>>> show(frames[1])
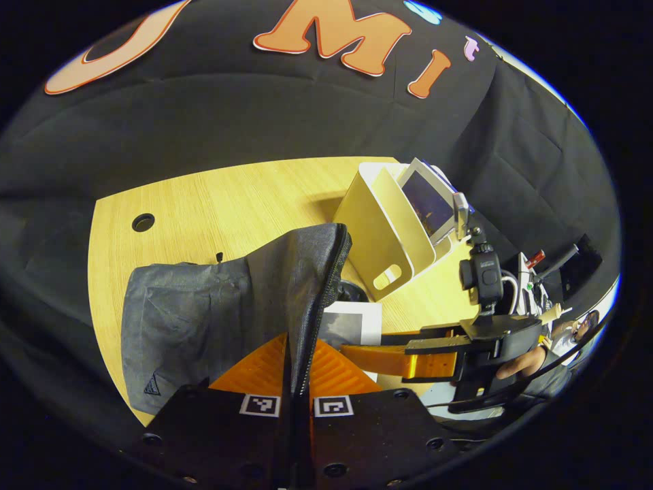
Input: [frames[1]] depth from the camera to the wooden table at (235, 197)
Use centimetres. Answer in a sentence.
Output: Looking through the camera, the wooden table at (235, 197) is about 49.7 cm away.
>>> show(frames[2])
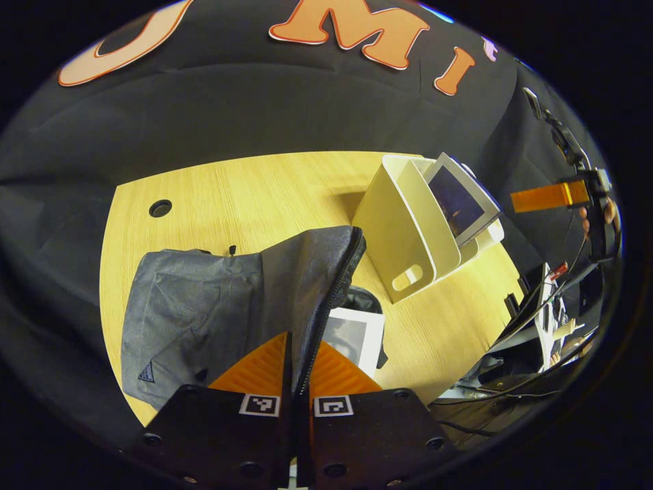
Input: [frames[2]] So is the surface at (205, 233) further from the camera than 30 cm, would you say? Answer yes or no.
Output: yes
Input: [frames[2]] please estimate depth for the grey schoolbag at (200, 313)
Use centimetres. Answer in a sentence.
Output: The scene depth at the grey schoolbag at (200, 313) is 28.3 cm.
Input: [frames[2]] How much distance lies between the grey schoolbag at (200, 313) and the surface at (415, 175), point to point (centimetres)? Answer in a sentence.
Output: The surface at (415, 175) lies at a distance from the grey schoolbag at (200, 313) of about 48.5 cm.
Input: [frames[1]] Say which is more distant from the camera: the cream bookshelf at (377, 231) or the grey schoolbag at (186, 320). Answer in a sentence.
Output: Looking at the cream bookshelf at (377, 231) and the grey schoolbag at (186, 320), the one further back is the cream bookshelf.
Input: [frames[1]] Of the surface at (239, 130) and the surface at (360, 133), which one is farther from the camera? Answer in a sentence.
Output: Between the surface at (239, 130) and the surface at (360, 133), the one that lies farther from the camera is the surface at (360, 133).
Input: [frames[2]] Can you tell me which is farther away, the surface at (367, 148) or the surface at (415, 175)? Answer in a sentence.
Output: Of the surface at (367, 148) and the surface at (415, 175), the camera is farther from the surface at (367, 148).
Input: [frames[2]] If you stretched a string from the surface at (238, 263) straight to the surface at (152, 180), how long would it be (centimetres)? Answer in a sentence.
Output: The real-world distance between the surface at (238, 263) and the surface at (152, 180) is approximately 38.9 cm.
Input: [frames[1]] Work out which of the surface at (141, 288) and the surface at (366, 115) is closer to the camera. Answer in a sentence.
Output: Comparing the surface at (141, 288) with the surface at (366, 115), the nearer to the camera is the surface at (141, 288).
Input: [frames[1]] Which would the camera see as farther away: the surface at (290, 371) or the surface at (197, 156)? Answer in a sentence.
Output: Of the surface at (290, 371) and the surface at (197, 156), the one sitting further away is the surface at (197, 156).
